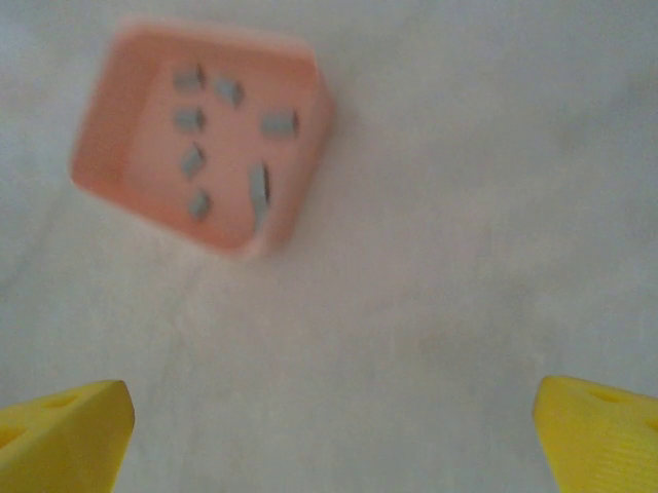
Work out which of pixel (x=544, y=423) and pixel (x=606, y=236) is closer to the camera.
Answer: Pixel (x=544, y=423).
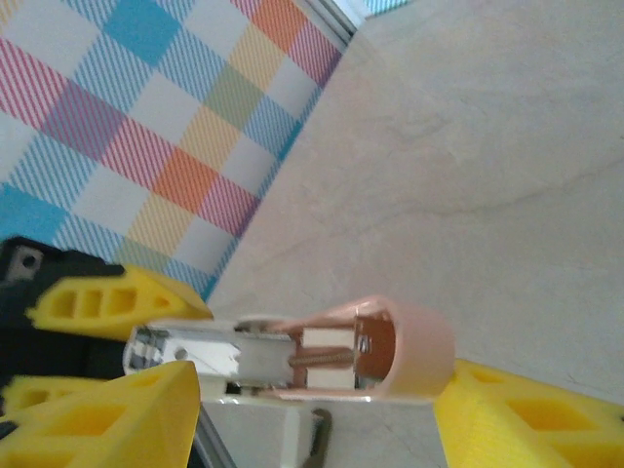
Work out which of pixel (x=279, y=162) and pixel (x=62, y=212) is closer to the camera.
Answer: Pixel (x=62, y=212).
